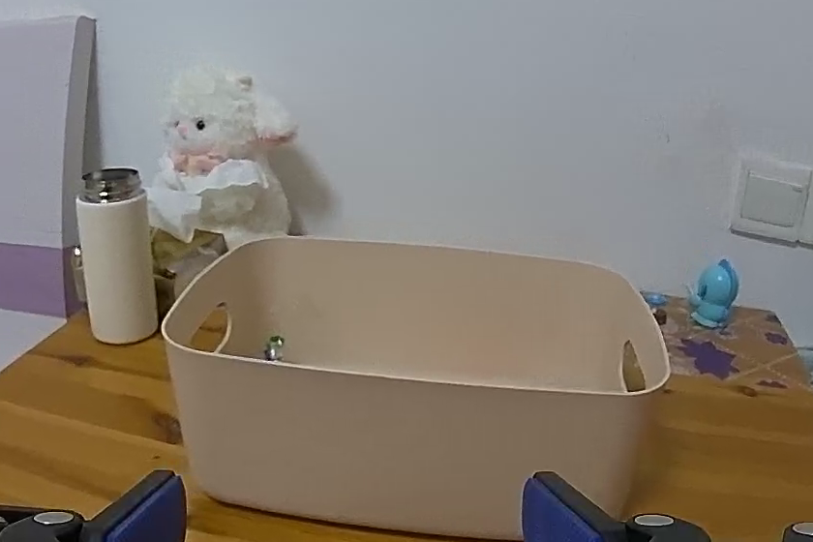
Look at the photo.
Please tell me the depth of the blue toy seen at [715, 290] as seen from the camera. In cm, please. Roughly 70.2 cm.
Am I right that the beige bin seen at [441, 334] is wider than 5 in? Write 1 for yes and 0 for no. 1
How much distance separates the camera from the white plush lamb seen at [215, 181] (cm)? It's 73.3 cm away.
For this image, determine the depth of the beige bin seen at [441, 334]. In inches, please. Its depth is about 22.6 in.
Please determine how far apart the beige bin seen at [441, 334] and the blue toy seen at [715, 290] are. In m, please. Somewhere around 0.337 m.
